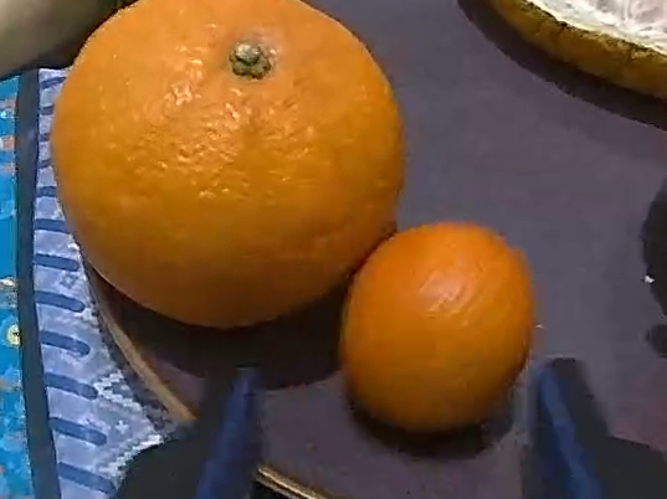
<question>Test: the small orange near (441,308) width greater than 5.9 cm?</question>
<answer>No.</answer>
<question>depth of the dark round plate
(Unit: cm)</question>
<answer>Roughly 19 cm.</answer>
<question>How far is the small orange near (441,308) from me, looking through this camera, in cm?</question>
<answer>Roughly 12 cm.</answer>
